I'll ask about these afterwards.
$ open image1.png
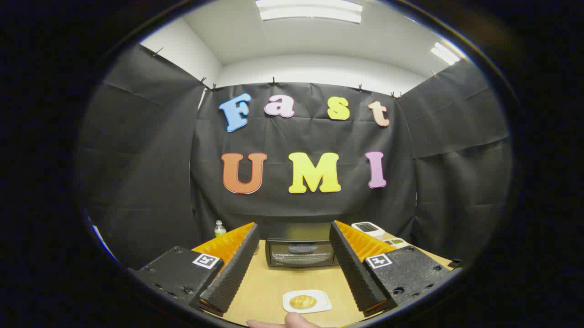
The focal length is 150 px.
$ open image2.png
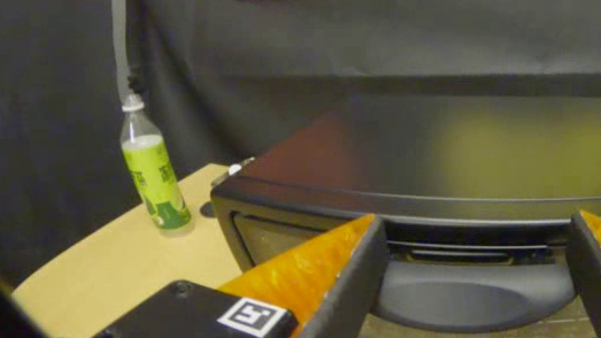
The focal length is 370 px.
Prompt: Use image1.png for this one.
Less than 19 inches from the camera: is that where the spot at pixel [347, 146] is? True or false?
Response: False.

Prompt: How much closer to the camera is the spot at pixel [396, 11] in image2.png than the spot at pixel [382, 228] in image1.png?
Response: 16.3 inches.

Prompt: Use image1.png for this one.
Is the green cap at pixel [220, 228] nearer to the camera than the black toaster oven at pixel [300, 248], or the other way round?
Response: The black toaster oven.

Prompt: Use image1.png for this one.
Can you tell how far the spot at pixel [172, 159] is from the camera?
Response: 26.2 inches.

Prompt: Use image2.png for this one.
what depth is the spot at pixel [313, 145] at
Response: 9.9 inches.

